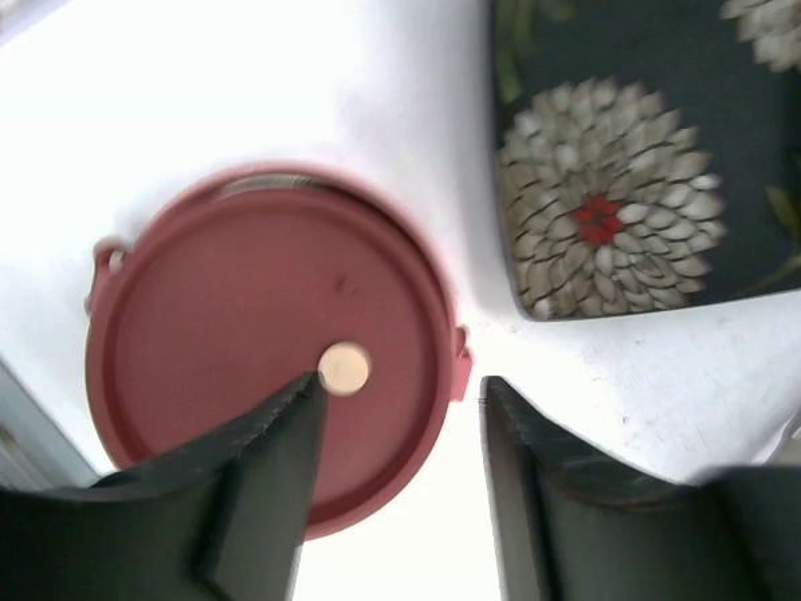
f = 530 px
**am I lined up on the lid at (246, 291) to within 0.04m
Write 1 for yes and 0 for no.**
0

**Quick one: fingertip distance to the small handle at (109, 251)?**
0.201m

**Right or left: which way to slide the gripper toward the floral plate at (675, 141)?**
right

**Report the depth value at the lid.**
0.220m

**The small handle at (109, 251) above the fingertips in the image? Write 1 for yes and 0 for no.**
1

